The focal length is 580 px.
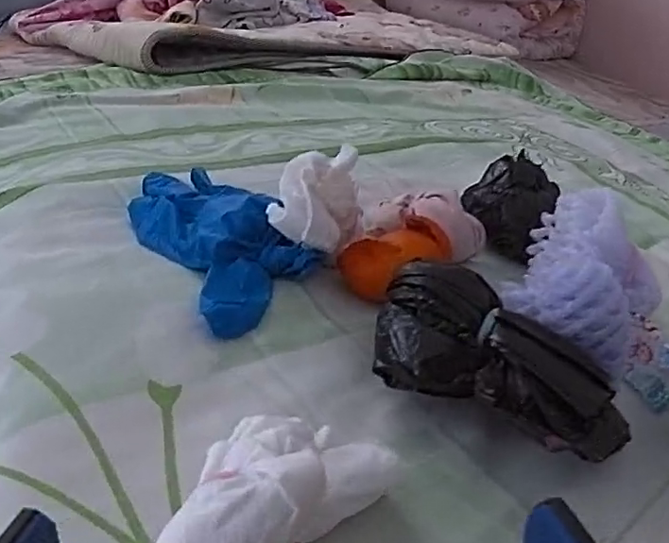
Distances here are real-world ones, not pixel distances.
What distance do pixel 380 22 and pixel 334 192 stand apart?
3.774 ft

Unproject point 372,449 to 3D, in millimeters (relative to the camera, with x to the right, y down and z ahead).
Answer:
(13, 57, 182)

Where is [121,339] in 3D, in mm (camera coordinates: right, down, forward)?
(-90, 28, 234)

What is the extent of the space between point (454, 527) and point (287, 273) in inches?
6.24

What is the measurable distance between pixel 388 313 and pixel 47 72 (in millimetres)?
752

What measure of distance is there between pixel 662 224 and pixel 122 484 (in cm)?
52.7

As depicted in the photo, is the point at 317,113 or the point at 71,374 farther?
the point at 317,113

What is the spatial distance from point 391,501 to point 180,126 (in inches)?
17.05

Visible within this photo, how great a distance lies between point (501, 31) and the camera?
146.3 cm

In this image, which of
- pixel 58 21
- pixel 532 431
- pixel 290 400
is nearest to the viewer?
pixel 532 431

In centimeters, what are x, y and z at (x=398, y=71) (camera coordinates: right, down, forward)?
(10.6, -32.7, 90.6)

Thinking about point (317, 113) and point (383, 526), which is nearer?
point (383, 526)

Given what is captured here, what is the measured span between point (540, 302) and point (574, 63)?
5.897 feet

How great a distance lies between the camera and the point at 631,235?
452 millimetres

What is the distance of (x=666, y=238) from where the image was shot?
1.542 ft

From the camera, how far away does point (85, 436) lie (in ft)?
0.614

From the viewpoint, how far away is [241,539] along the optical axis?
12.6 centimetres

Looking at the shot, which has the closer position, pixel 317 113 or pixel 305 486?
pixel 305 486

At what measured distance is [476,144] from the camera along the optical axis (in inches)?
23.84

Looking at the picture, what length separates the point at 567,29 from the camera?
1655mm

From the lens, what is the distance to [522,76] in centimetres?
106.2

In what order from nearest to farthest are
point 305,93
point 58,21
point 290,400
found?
point 290,400
point 305,93
point 58,21

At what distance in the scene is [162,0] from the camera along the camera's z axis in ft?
3.240
